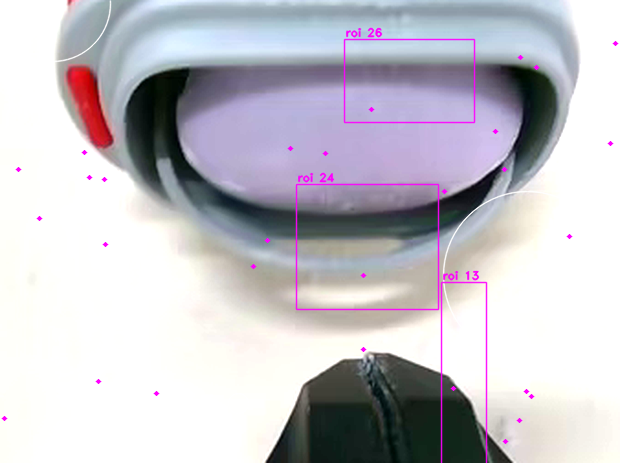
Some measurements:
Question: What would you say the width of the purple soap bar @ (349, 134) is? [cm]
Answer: ~1.8cm.

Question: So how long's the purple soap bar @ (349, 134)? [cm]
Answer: ~4.1cm.

